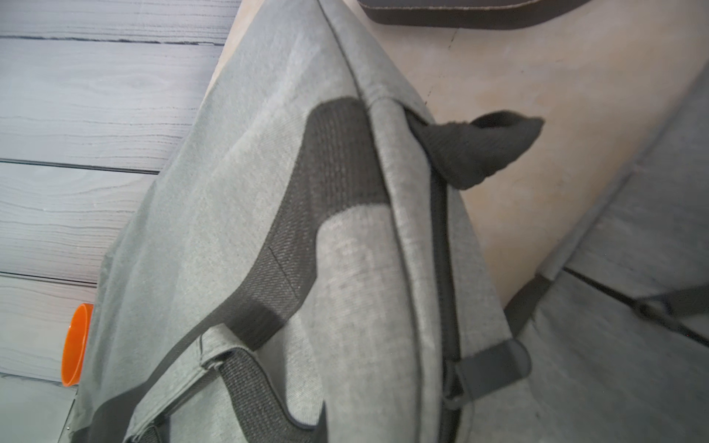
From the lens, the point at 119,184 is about 16 in away.
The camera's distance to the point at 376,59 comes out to 3 in.
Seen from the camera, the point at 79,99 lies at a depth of 13 in.
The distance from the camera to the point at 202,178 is 7 in.
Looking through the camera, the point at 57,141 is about 14 in away.
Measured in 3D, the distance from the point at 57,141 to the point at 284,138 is 18 in.
